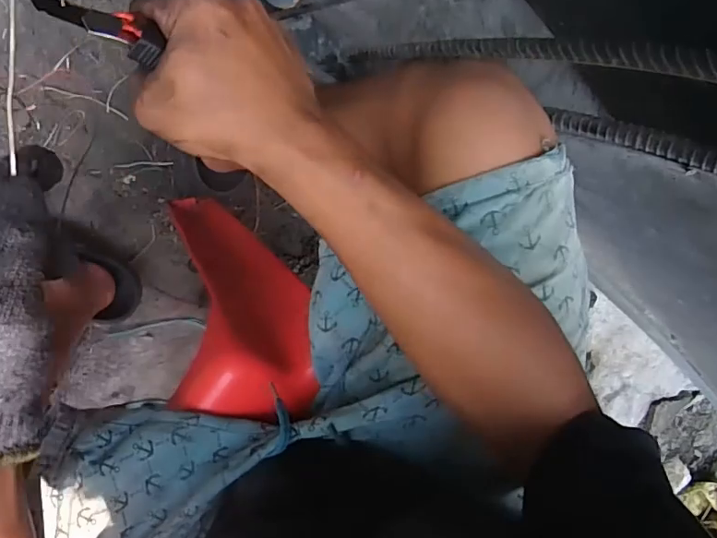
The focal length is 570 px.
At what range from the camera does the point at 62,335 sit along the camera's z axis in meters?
0.539

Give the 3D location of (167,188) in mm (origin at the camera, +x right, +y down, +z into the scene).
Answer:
(-246, -109, 716)

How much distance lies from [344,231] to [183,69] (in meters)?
0.104

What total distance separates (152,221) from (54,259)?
1.695 ft

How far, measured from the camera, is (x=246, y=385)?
38.2cm

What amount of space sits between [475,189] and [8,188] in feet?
0.794

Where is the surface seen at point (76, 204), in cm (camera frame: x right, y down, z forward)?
(-35.1, -8.9, 65.5)

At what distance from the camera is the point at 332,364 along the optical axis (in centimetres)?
38.8

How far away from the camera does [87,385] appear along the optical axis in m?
0.730

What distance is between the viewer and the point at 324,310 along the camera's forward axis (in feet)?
1.273

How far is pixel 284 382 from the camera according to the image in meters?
0.397

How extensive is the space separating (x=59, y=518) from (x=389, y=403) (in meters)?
0.221

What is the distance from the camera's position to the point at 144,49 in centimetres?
23.8

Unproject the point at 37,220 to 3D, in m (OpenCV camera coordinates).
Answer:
(-0.127, -0.022, 0.203)

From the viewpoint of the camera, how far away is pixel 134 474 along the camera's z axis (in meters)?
0.329

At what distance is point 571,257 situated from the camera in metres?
0.344
